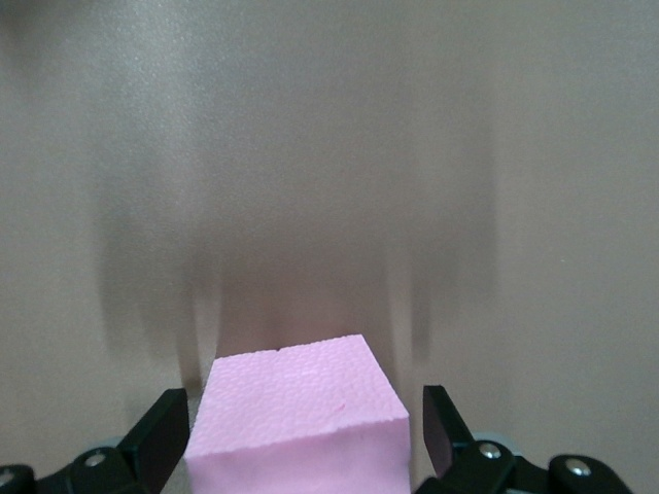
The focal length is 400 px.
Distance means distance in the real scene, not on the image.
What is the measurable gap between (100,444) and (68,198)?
3.80 inches

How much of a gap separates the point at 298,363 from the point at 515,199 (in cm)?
11.2

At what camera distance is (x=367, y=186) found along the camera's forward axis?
0.517 feet

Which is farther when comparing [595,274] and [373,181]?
[595,274]

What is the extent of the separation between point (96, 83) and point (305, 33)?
7.6 cm

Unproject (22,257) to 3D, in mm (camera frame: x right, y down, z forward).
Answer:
(-112, 3, 143)

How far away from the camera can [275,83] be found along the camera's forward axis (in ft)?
0.48

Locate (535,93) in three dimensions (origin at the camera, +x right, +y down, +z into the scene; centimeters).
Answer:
(8.4, -6.4, 16.2)

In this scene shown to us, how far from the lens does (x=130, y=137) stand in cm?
14.2

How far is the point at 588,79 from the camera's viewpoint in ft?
0.54

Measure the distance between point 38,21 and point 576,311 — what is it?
0.24m

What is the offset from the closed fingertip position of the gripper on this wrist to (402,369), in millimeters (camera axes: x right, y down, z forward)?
(41, -7, 8)

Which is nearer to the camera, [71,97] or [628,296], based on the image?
[71,97]

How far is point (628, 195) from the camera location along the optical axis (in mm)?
176

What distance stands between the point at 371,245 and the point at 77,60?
124 mm

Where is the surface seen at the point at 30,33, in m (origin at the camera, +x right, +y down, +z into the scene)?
(-0.101, -0.072, 0.133)

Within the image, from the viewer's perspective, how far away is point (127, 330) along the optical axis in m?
0.15

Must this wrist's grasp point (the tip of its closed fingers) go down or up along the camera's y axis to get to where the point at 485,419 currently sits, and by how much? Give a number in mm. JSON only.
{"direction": "down", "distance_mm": 19}

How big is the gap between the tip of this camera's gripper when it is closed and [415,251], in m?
0.07

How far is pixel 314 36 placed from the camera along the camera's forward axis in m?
0.15

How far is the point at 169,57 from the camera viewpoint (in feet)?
0.46

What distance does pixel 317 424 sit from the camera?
4.37 inches

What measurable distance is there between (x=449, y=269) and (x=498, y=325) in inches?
1.42

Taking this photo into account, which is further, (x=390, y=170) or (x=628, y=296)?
(x=628, y=296)

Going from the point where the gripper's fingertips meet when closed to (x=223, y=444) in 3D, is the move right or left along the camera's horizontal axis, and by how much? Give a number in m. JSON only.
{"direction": "left", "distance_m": 0.018}
